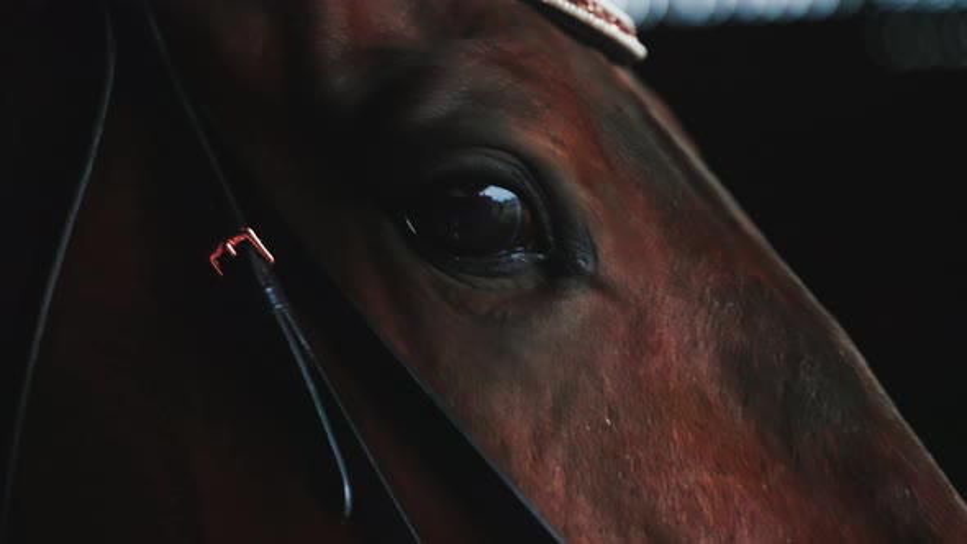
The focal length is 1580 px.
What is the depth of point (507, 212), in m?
0.48
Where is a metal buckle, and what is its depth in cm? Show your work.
Pixel: (233, 251)
Edge pixels: (208, 256), (264, 244)
Apparent size = √((264 - 208)² + (256 - 244)²) = 57 px
Physical size ≈ 1.7 cm
Depth = focal length × physical size / apparent size = 1580 × 1.7 / 57 = 47.1 cm
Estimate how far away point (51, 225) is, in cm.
47.9
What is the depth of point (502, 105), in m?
0.48
